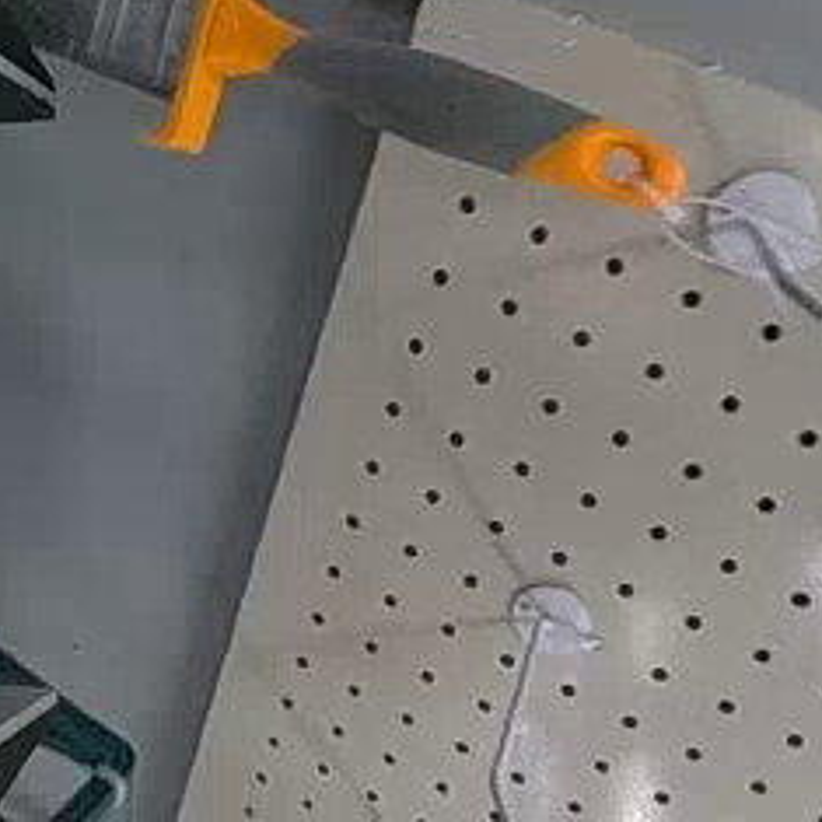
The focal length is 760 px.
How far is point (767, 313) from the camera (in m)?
0.255
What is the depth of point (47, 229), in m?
0.361
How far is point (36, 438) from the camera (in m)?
0.413
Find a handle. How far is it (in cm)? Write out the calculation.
Position in the image: (470, 113)
Edge pixels: (468, 158), (496, 79)
Apparent size = √((496 - 468)² + (158 - 79)²) = 84 px
Real size ≈ 1.7 cm
Distance from the camera = focal length · real size / apparent size = 760 · 1.7 / 84 = 15.4 cm
